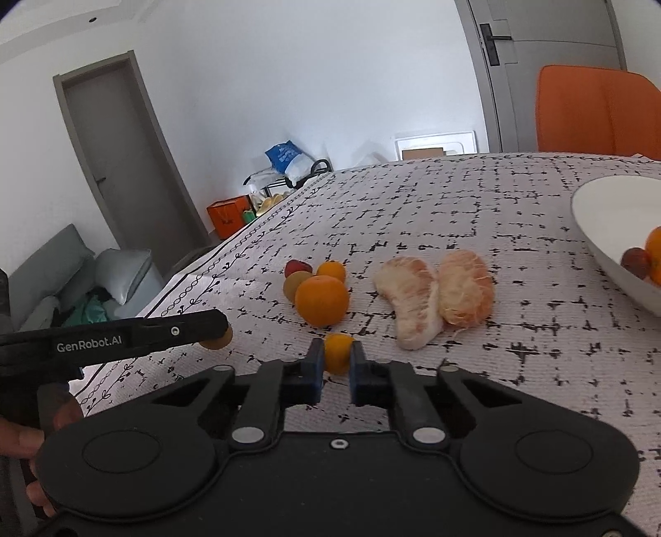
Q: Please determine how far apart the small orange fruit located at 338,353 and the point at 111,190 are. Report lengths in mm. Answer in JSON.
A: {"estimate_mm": 2630}
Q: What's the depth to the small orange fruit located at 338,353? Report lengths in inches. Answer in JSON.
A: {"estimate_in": 4.8}
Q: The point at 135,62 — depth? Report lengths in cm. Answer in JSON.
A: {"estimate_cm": 179.4}
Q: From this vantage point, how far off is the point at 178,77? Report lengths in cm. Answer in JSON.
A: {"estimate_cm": 191.9}
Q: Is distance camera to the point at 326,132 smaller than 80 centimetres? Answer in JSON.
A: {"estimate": false}
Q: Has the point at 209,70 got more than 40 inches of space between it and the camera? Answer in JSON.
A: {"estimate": true}
